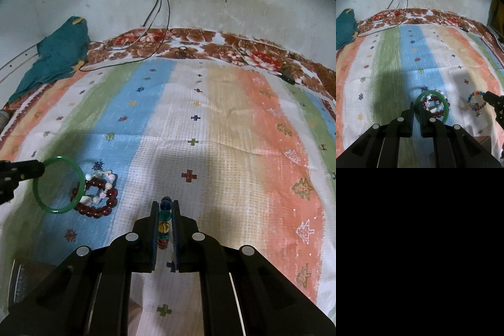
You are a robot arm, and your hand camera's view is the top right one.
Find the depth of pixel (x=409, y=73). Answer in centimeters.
Roughly 23.7 cm
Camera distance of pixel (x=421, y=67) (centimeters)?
Roughly 25.2 cm
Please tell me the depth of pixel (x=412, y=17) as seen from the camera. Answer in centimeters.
Roughly 49.0 cm
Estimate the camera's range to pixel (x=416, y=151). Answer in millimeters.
Roughly 135 mm
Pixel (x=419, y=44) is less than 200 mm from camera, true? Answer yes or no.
No
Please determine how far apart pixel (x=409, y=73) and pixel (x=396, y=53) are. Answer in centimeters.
Roughly 11.0 cm
